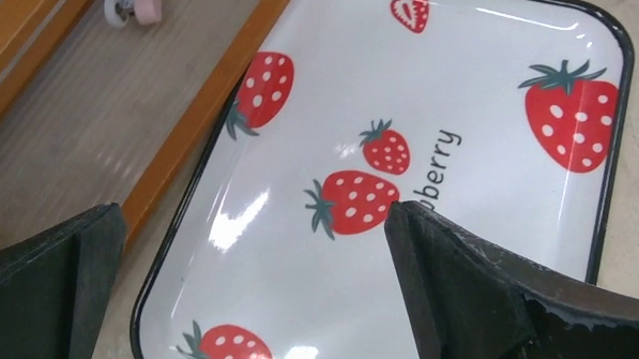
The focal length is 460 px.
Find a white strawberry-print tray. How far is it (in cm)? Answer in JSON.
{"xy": [430, 91], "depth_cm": 34.4}
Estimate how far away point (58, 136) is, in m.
0.38
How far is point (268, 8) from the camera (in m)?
0.37
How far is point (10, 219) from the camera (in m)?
0.36
